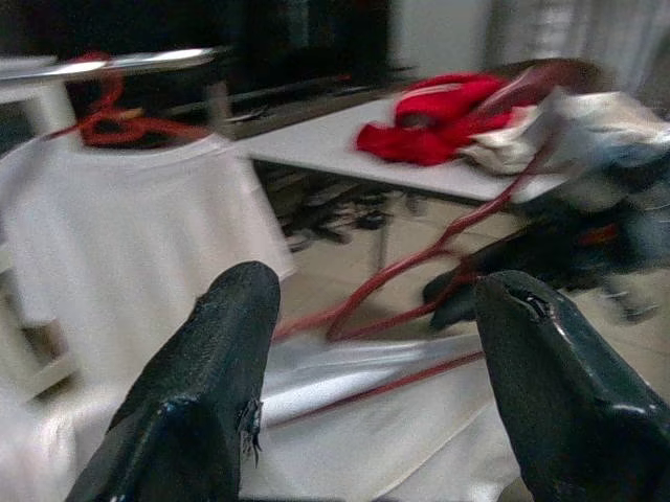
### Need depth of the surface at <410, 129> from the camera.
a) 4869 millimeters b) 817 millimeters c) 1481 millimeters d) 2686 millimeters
b

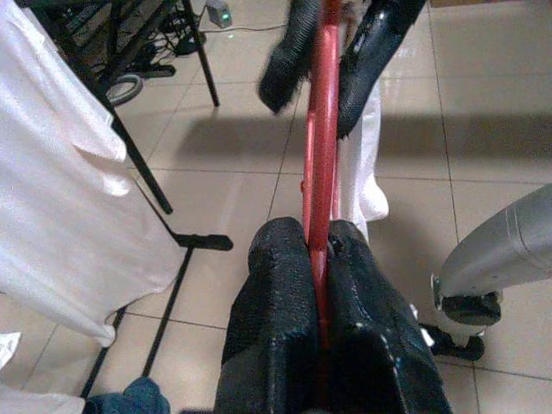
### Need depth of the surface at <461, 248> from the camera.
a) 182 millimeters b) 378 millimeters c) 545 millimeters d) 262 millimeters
c

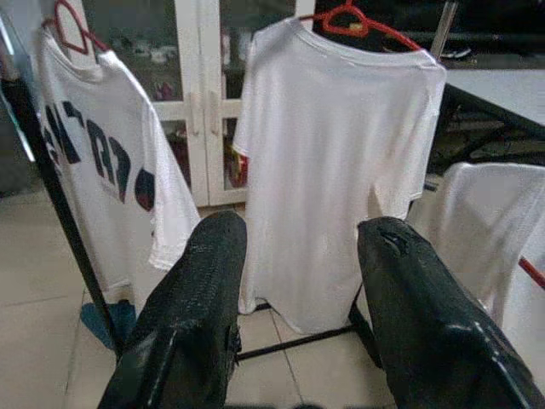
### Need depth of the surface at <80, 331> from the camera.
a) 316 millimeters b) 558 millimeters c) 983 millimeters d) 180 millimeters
c

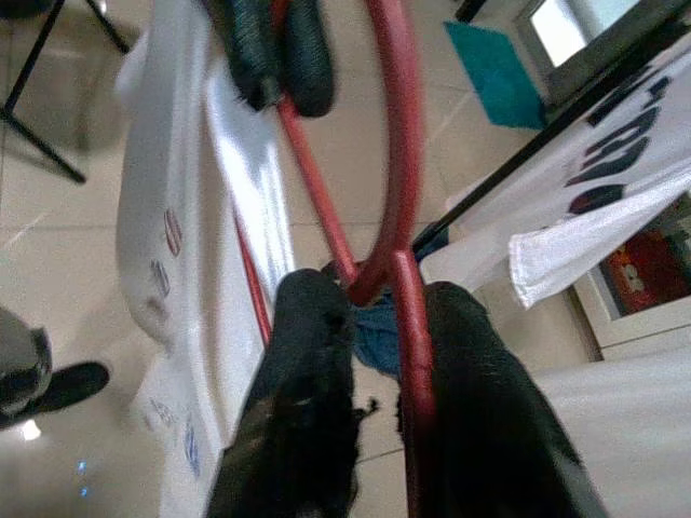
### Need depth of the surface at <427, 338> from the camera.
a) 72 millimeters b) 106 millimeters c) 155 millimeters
a

